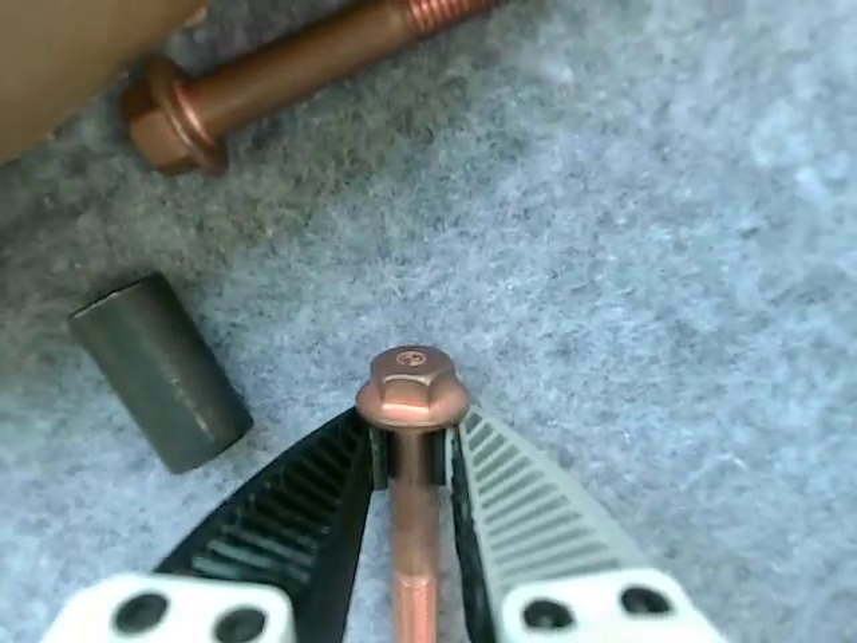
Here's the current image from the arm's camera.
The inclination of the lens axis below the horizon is 73°.
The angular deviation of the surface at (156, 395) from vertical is 88°.
